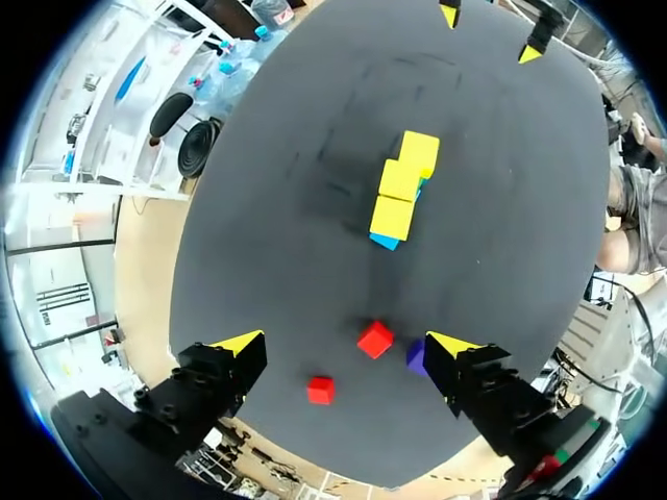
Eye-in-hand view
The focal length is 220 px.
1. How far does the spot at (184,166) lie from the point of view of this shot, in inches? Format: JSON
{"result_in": 33}
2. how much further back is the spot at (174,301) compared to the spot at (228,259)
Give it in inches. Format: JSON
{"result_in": 2}
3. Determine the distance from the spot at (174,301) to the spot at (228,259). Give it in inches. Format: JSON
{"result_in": 9}
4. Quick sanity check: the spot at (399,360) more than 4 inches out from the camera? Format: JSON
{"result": true}
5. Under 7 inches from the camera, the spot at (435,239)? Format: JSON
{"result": false}
